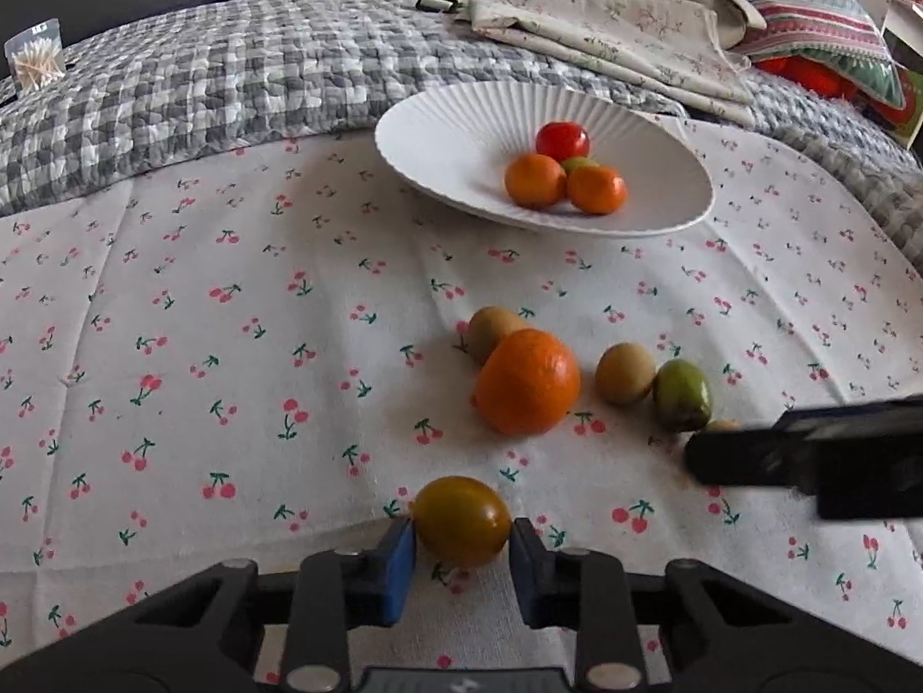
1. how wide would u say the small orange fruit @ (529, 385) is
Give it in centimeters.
3.6 centimeters
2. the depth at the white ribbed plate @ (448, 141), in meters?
0.315 meters
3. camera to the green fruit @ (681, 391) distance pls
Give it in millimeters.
201 millimeters
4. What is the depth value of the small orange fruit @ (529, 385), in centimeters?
18.3 centimeters
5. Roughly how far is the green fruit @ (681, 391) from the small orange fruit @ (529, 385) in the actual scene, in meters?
0.071 meters
